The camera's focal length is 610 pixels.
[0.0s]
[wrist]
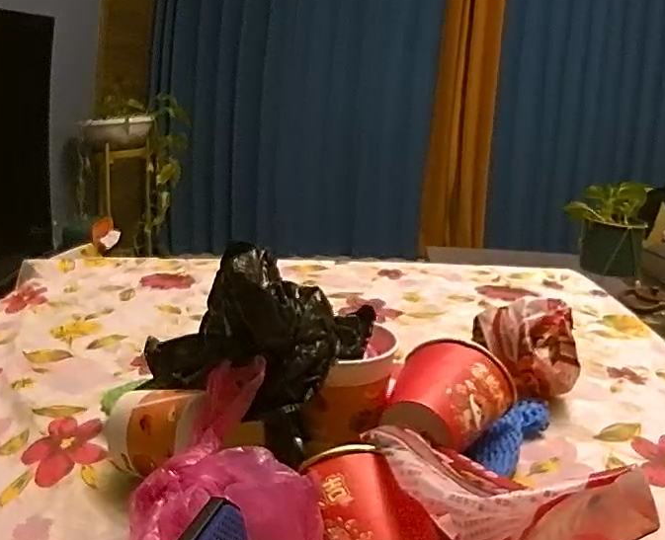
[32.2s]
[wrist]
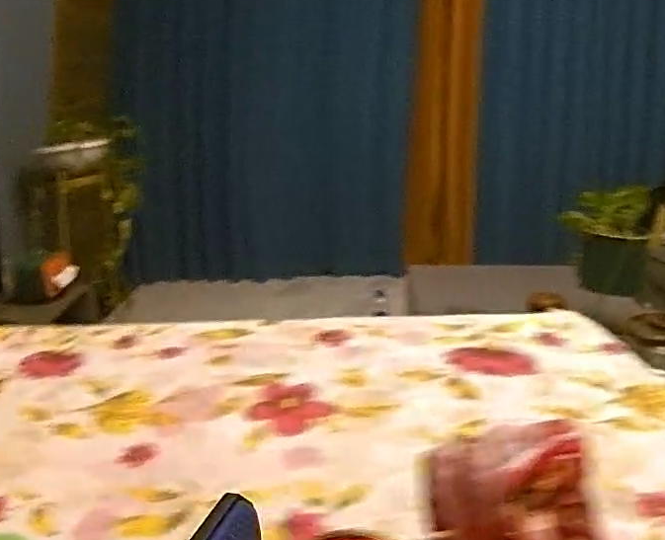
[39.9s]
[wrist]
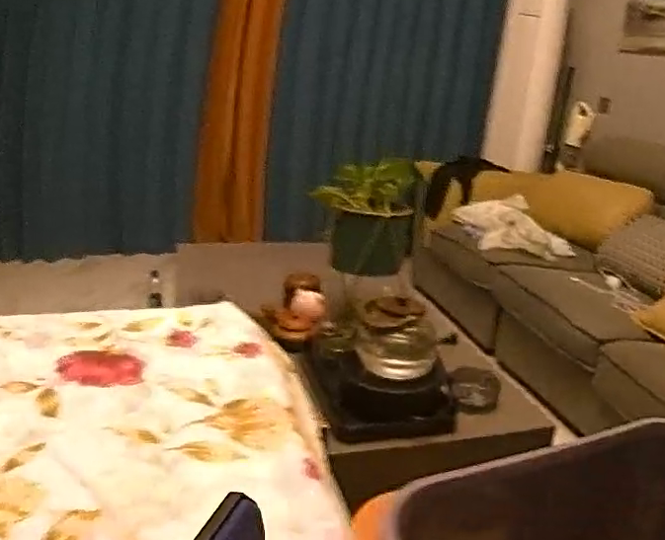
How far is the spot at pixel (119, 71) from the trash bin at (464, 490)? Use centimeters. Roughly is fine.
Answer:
312 cm.
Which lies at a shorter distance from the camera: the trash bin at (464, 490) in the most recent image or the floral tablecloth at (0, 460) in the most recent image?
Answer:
The trash bin.
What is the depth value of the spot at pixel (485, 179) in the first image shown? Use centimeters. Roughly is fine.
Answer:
344 cm.
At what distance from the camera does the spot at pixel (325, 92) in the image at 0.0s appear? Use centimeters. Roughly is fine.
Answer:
337 cm.
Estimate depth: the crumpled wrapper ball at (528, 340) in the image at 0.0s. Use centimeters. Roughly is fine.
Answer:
43 cm.
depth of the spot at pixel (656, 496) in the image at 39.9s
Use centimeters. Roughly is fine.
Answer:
31 cm.
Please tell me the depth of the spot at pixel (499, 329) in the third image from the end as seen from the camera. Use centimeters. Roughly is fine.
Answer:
46 cm.
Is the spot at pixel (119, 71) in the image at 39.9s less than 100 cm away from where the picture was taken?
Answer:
No.
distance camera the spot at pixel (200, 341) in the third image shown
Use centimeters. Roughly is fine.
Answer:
52 cm.
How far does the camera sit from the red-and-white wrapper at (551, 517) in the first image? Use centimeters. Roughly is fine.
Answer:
20 cm.
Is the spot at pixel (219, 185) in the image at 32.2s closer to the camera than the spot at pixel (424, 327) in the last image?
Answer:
No.
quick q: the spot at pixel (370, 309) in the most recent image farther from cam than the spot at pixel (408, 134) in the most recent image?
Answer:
No.
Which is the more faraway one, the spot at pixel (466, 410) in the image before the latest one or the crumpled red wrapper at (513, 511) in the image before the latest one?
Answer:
The spot at pixel (466, 410) in the image before the latest one.
